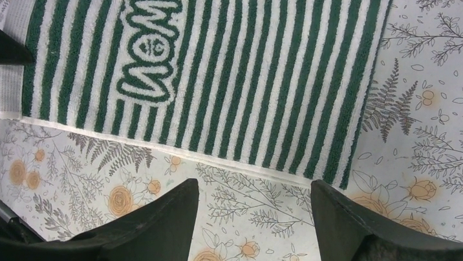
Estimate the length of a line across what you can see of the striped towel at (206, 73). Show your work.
Real size ≈ 31.4 cm
Opposite edges: (35, 57), (366, 89)
Size in the image = √((366 − 35)² + (89 − 57)²) = 333 px
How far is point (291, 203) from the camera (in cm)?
28.0
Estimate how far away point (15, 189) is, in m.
0.433
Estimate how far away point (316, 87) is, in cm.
27.4
